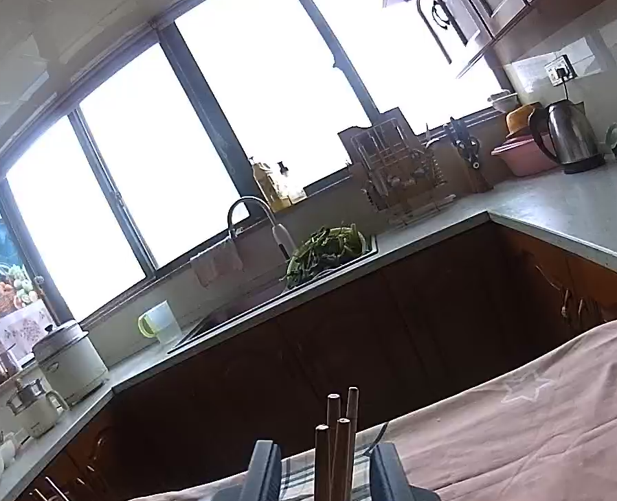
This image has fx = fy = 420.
Prompt: What depth would a depth sensor at the camera report for the chopsticks at (x=334, y=491)? Answer in a sentence.
Response: The camera is 0.12 m from the chopsticks at (x=334, y=491).

Prompt: What depth would a depth sensor at the camera report for the spot at pixel (x=575, y=482)? Answer in a sentence.
Response: The camera is 0.24 m from the spot at pixel (x=575, y=482).

Prompt: What depth would a depth sensor at the camera report for the spot at pixel (x=455, y=86)? Answer in a sentence.
Response: The camera is 1.77 m from the spot at pixel (x=455, y=86).

Prompt: What depth would a depth sensor at the camera report for the spot at pixel (x=547, y=338)? Answer in a sentence.
Response: The camera is 0.94 m from the spot at pixel (x=547, y=338).

Prompt: What depth would a depth sensor at the camera report for the spot at pixel (x=569, y=469)? Answer in a sentence.
Response: The camera is 0.26 m from the spot at pixel (x=569, y=469).

